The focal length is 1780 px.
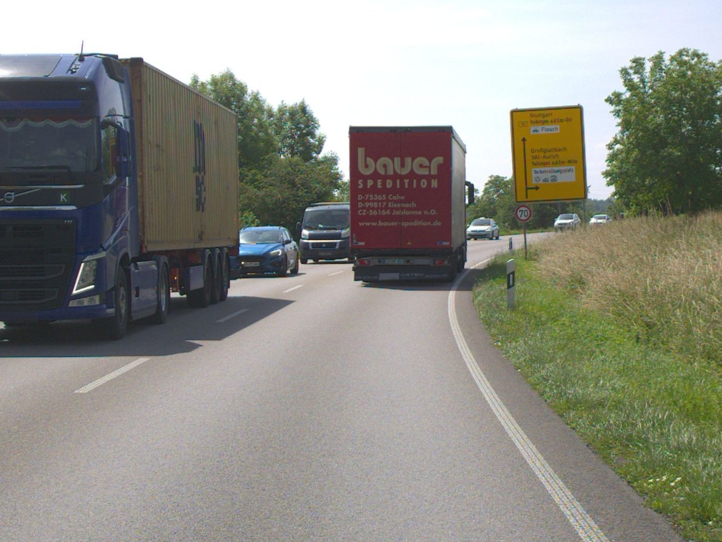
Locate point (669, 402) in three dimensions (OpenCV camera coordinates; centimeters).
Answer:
(243, 103, 1406)

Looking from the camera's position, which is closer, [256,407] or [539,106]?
[256,407]

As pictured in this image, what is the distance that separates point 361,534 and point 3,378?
32.9ft

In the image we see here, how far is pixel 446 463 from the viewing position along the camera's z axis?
1161 centimetres

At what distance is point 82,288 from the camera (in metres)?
23.9

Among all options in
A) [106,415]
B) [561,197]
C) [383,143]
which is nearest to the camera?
[106,415]

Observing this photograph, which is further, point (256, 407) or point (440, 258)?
point (440, 258)

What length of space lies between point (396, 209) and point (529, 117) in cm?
1954

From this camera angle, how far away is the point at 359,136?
4269 centimetres

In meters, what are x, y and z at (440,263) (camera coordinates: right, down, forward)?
(1.95, -0.19, 43.24)

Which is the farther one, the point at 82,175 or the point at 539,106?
the point at 539,106

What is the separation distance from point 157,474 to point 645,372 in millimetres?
7426

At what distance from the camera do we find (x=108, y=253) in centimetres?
2377

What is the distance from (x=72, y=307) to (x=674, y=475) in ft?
47.0

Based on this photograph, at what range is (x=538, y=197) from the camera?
61.6 m

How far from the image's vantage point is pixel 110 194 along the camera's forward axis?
78.0ft

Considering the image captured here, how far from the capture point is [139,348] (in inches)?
866

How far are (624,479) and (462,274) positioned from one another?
3464 cm

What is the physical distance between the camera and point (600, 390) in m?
15.4

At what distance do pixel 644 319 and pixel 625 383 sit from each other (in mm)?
10074

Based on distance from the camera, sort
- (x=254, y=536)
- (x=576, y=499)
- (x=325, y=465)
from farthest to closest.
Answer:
(x=325, y=465), (x=576, y=499), (x=254, y=536)

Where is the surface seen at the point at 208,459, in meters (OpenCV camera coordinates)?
(-1.00, 1.23, 11.71)

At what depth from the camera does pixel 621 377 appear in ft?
54.9
